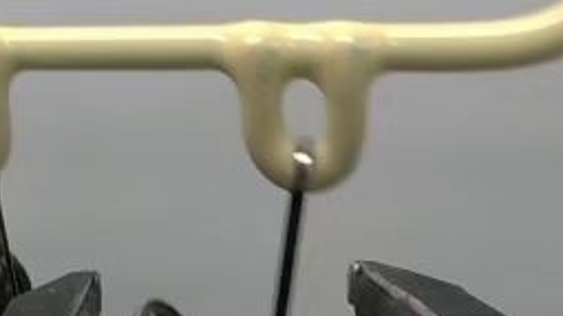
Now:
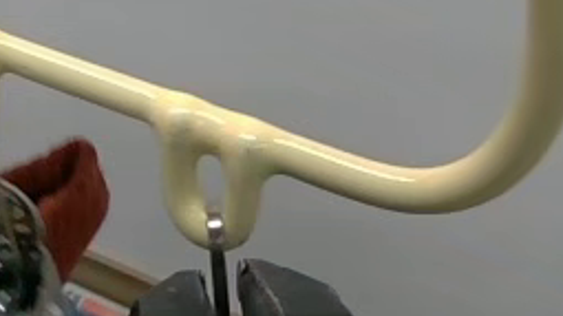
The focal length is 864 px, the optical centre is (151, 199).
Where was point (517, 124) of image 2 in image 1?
moved
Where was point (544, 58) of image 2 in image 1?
moved
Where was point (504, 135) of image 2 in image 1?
moved
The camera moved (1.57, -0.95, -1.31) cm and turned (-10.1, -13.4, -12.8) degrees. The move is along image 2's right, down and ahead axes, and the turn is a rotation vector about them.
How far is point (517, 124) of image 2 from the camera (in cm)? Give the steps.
In image 1: it moved, so can't triangulate
Depth ~ 9.2 cm
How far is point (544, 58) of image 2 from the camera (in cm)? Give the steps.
In image 1: it moved, so can't triangulate
Depth ~ 8.6 cm
